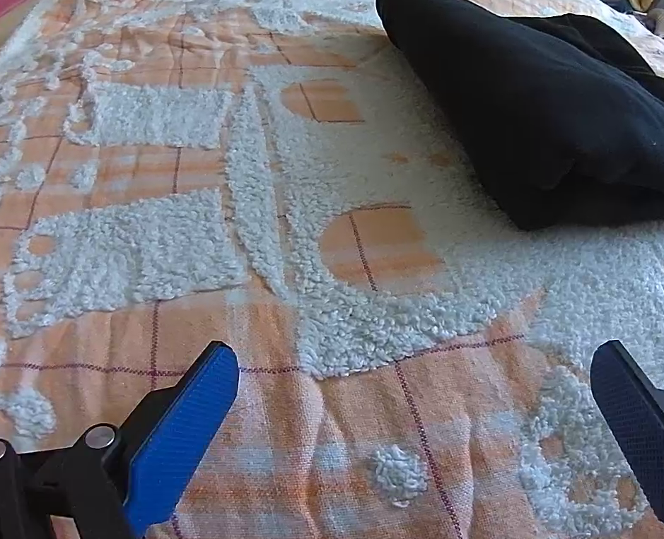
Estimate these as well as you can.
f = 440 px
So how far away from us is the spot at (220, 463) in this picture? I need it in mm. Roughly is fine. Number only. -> 114
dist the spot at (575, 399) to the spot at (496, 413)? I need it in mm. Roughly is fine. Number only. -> 30
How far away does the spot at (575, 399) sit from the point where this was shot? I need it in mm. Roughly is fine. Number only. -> 126
